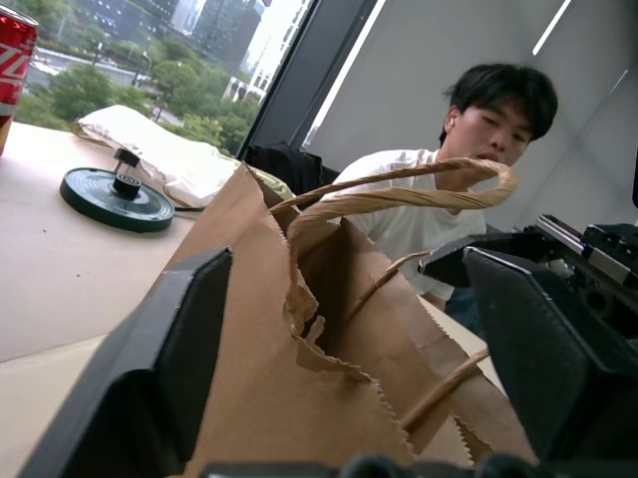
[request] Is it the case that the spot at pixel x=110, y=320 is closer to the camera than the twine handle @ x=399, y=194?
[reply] No.
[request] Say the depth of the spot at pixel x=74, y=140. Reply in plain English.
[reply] 52 cm from the camera.
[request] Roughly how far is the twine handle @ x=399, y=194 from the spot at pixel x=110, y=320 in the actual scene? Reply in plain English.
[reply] 22 cm or so.
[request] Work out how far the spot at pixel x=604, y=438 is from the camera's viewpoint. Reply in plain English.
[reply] It's about 6 cm away.
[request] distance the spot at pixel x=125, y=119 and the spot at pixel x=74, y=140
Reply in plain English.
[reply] It's about 8 cm.
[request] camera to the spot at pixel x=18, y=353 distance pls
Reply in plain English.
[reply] Maybe 21 cm.
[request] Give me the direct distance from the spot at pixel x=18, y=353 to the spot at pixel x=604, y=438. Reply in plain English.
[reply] About 26 cm, straight-line.
